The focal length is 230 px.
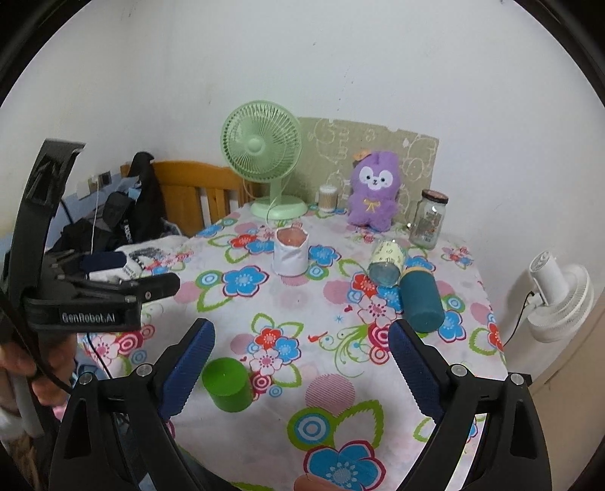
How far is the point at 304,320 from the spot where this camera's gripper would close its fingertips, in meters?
0.22

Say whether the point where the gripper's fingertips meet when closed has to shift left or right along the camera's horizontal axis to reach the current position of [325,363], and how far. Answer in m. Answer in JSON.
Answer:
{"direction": "right", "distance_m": 0.031}

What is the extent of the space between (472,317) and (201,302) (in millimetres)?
489

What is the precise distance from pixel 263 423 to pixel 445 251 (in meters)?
0.58

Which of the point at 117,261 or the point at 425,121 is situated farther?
the point at 425,121

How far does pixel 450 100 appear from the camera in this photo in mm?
434

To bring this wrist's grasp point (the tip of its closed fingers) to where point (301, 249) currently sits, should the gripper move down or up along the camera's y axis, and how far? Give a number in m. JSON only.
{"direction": "up", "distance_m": 0.050}

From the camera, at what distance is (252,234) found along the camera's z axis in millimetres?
567

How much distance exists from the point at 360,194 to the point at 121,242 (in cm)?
94.2

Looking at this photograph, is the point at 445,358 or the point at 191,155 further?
the point at 191,155

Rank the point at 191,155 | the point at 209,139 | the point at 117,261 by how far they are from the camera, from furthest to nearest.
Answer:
1. the point at 191,155
2. the point at 209,139
3. the point at 117,261

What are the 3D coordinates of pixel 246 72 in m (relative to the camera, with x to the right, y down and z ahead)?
(-0.187, -0.632, 0.591)

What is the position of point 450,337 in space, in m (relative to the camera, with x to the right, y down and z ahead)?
(0.240, 0.128, 0.303)

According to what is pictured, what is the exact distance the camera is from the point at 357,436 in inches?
7.58

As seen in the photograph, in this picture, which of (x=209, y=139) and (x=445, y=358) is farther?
(x=209, y=139)

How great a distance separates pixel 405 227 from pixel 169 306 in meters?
0.64

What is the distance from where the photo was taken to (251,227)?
0.59 metres

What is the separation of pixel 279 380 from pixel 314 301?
151mm

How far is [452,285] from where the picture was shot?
1.373ft

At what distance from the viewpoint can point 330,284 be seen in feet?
1.36

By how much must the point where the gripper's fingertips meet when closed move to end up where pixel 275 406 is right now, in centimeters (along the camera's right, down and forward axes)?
(-3.0, 13.3, 9.5)

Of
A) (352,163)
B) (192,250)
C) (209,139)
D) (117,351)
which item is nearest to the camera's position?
(117,351)

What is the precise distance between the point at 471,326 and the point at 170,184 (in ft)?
3.86

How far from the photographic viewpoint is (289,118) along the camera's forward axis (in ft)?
1.54

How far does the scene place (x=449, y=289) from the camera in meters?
0.40

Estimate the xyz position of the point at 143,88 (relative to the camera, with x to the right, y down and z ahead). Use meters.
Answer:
(-0.801, -0.857, 0.732)

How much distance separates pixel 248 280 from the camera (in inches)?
16.36
